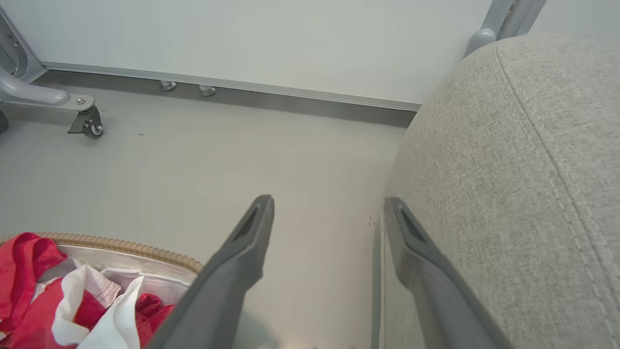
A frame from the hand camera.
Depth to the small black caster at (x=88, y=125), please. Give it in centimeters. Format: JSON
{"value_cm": 56.7}
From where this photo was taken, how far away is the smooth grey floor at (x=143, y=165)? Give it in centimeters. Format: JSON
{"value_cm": 55.7}
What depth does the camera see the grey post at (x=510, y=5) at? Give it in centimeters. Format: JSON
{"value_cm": 41.5}
